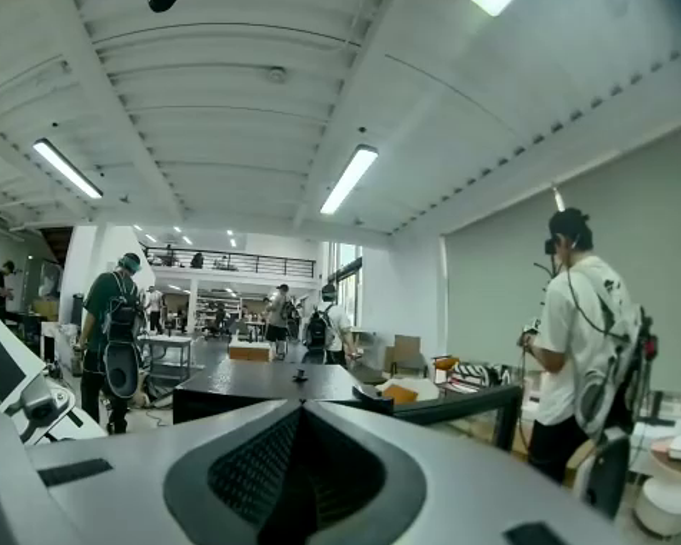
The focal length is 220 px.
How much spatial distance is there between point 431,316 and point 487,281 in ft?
3.009

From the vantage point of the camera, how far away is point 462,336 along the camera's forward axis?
2.639m

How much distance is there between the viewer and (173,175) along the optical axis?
208.4 centimetres

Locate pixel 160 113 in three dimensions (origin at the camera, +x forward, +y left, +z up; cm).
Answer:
(126.3, 144.9, 143.3)

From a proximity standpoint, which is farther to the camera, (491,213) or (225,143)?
(491,213)

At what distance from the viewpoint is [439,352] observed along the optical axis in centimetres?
279.1

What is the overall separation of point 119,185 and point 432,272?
459.3 centimetres

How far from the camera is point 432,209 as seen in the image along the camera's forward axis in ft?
10.393

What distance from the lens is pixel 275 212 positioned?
3268 mm

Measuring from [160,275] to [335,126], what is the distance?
4.211 metres

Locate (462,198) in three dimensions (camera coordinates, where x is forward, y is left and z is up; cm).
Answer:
(267.9, -160.4, 97.9)

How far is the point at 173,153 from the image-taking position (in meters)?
1.759

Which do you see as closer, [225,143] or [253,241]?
[225,143]

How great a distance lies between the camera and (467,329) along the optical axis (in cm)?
260.8

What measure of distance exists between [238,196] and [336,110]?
186.2 centimetres

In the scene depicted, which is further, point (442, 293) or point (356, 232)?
point (356, 232)

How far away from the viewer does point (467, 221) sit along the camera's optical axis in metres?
2.707

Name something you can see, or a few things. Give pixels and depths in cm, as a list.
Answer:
- fridge (256, 382): 38.0 cm
